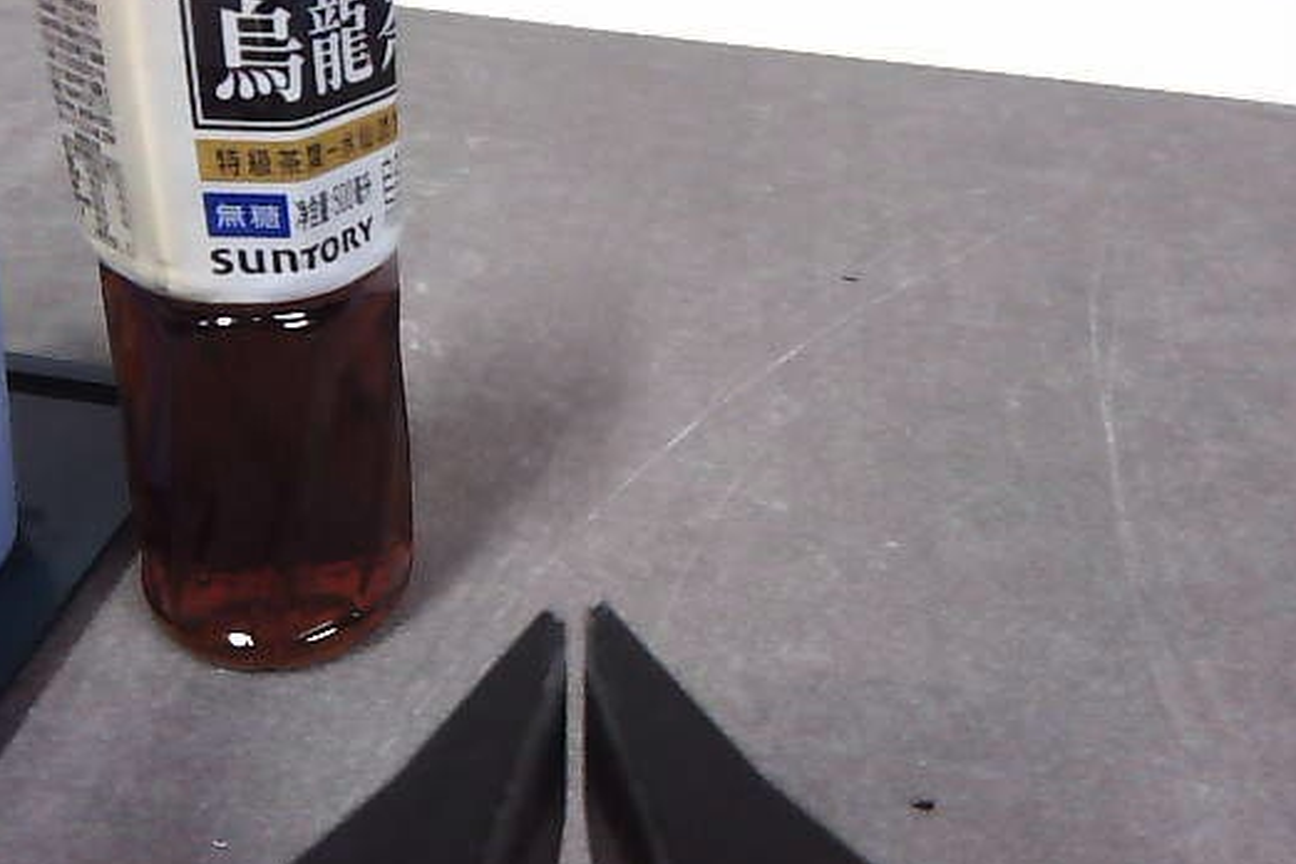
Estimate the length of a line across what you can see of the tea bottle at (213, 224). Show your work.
Physical size ≈ 5.7 cm
Endpoints: (88, 234), (400, 210)
Size in the image = sqrt((400 - 88)^2 + (234 - 210)^2) = 313 px
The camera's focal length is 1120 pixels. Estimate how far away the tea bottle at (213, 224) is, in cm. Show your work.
Depth = focal length * physical size / size in the image = 1120 * 5.7 / 313 = 20.4 cm
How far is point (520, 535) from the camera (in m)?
0.302
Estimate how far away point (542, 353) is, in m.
0.377
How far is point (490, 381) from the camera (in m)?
0.362
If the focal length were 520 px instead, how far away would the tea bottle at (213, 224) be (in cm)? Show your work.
Depth = focal length * physical size / size in the image = 520 * 5.7 / 313 = 9.5 cm
